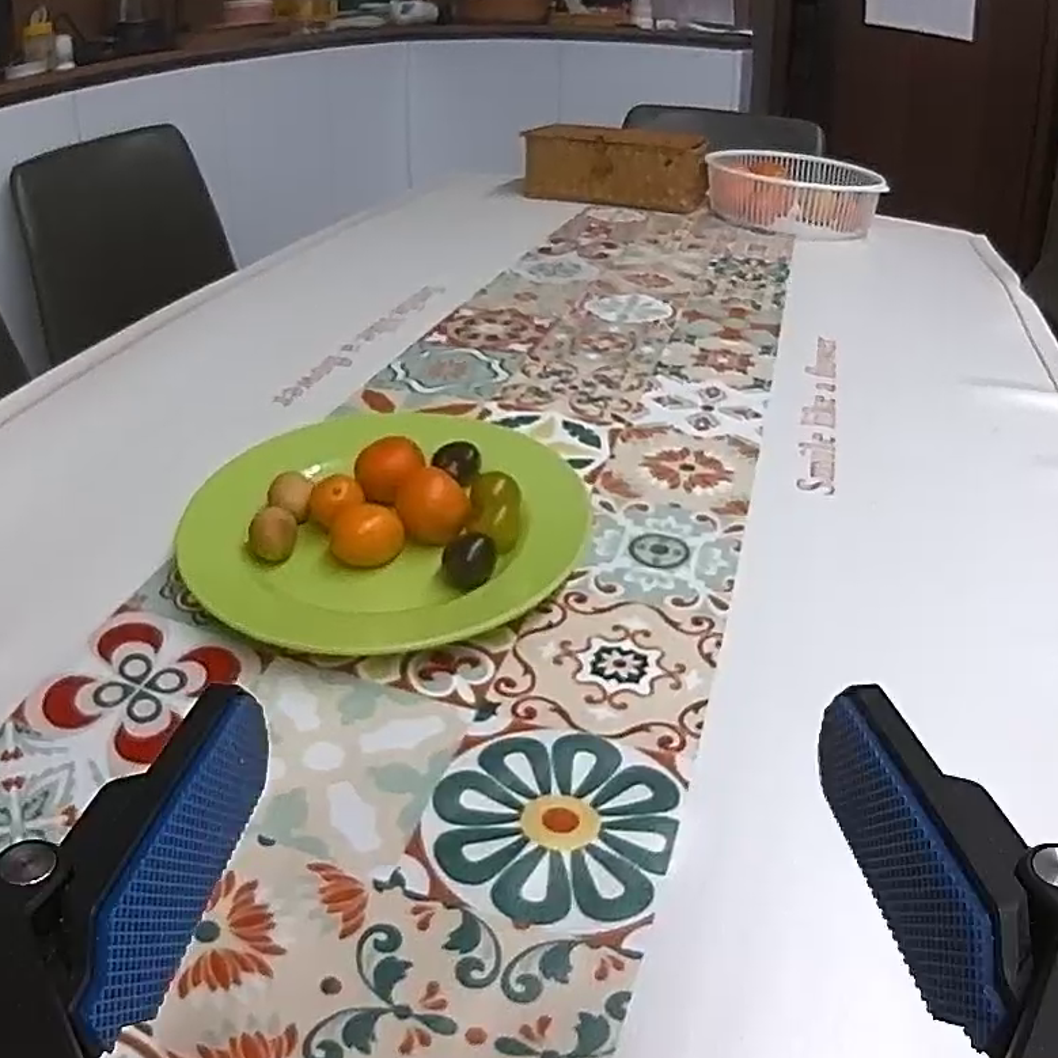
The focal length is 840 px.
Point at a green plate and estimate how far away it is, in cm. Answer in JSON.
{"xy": [300, 605], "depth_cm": 38.9}
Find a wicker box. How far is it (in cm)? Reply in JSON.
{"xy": [587, 163], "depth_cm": 115.7}
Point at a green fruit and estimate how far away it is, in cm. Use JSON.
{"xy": [466, 562], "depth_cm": 39.8}
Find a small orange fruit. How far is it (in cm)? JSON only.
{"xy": [368, 531], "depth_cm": 41.5}
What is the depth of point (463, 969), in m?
0.24
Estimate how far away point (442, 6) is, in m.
2.27
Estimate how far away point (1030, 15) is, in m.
1.92
